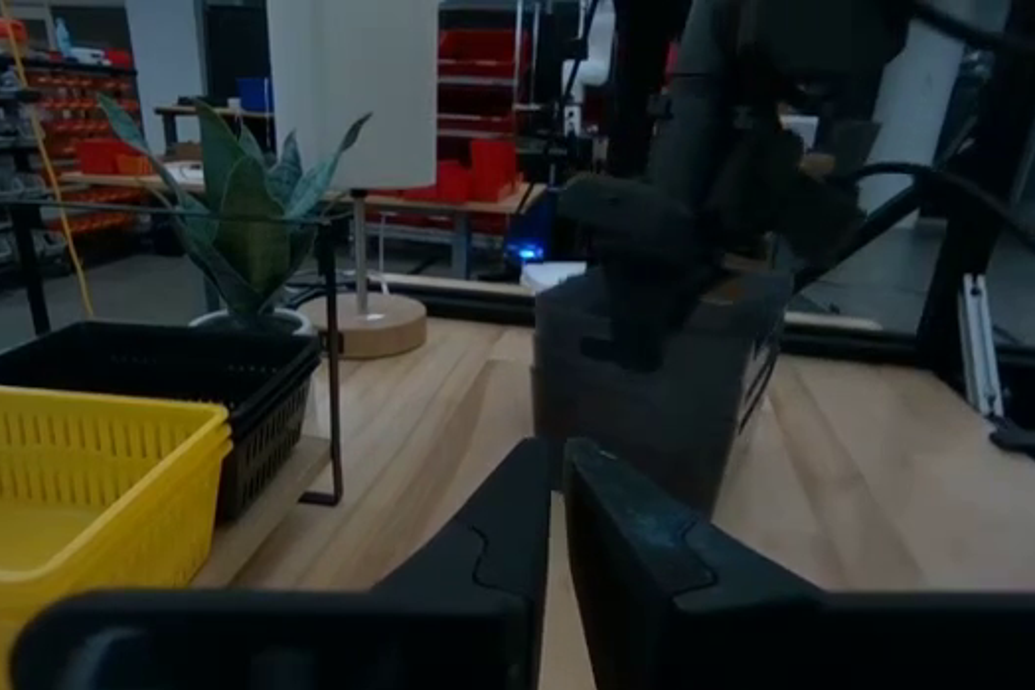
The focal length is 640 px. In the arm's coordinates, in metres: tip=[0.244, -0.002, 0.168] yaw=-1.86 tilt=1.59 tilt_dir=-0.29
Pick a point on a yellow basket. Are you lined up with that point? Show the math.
Yellow basket: at (44, 491)
Spot straight below the gripper: below the picture
Offset right in the picture ≈ -0.214 m
Offset up in the picture ≈ 0.154 m
Picture right, in the arm's axes = (cos(yaw), sin(yaw)) = (cos(-1.86), sin(-1.86)) = (-0.285, -0.958)
Picture up, in the arm's axes = (-sin(yaw), cos(yaw)) = (0.958, -0.285)
Move = offset right × picture right + offset up × picture up = -0.214 × (-0.285, -0.958) + 0.154 × (0.958, -0.285) = (0.209, 0.161) m
Goal = tip + move = (0.244, -0.002) + (0.209, 0.161) = (0.453, 0.159) m
Distance to move = √(0.209² + 0.161²) = 0.264 m
Lined up (within 0.02 m)? 0.264 ≥ 0.02, so no
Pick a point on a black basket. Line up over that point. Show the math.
Black basket: at (241, 372)
Spot straight below the gripper: below the picture
Offset right in the picture ≈ -0.168 m
Offset up in the picture ≈ 0.265 m
Picture right, in the arm's axes = (cos(yaw), sin(yaw)) = (cos(-1.86), sin(-1.86)) = (-0.285, -0.958)
Picture up, in the arm's axes = (-sin(yaw), cos(yaw)) = (0.958, -0.285)
Move = offset right × picture right + offset up × picture up = -0.168 × (-0.285, -0.958) + 0.265 × (0.958, -0.285) = (0.302, 0.085) m
Goal = tip + move = (0.244, -0.002) + (0.302, 0.085) = (0.546, 0.083) m
Distance to move = √(0.302² + 0.085²) = 0.314 m
Lined up before the move (within 0.02 m)? 0.314 ≥ 0.02, so no
